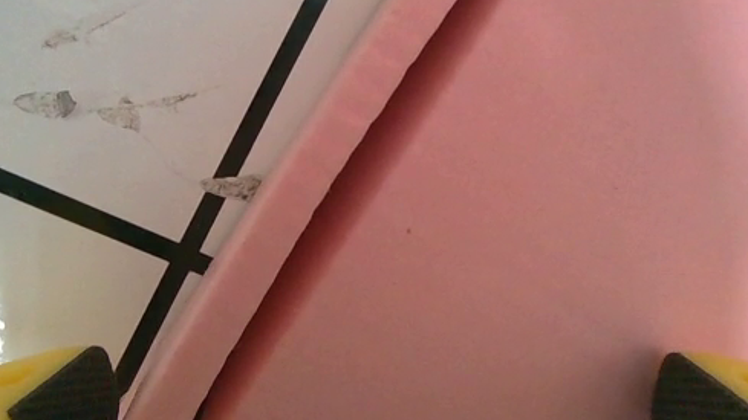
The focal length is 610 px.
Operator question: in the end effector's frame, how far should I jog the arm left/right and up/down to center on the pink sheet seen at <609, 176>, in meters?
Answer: The gripper should go 0.036 meters to the right and 0.027 meters up.
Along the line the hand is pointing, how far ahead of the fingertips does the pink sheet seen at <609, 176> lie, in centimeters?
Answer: About 1.7 centimeters along the axis.
